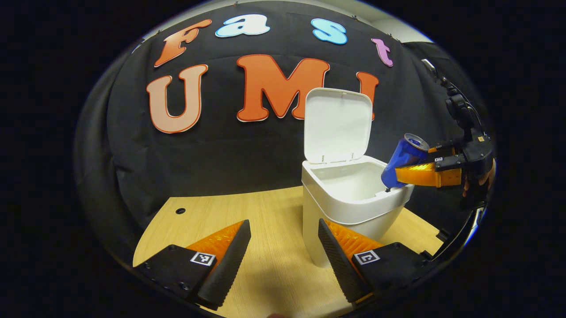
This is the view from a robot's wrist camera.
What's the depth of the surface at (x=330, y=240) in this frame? The surface at (x=330, y=240) sits about 10.1 centimeters away.
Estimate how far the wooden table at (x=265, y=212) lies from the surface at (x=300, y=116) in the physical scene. I get 47.3 centimeters.
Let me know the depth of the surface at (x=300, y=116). Roughly 53.1 centimeters from the viewpoint.
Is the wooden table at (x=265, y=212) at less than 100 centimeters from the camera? Yep
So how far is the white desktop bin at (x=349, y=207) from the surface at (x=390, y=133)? Around 80.5 centimeters, point to point.
